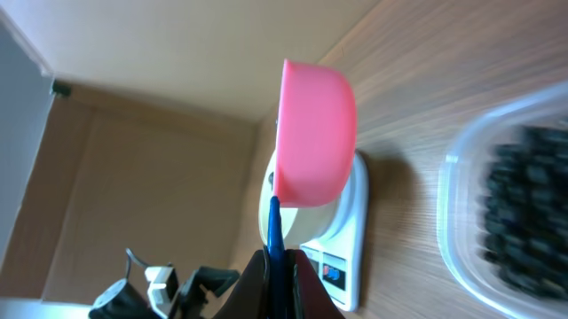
What is the distance between the camera and the spot at pixel (152,185)? Roughly is fine. 109 centimeters
From the spot at pixel (418,137), how far is the spot at pixel (21,192)? Roughly is fine. 131 centimeters
Quick one: depth of the spot at pixel (92,126)? Roughly is fine. 105 centimeters
What's the camera's distance to the spot at pixel (179,277)? Roughly is fine. 107 centimeters
How far apart, point to point, are the spot at pixel (152,185) and the spot at pixel (122,37)? Roughly is fine. 55 centimeters
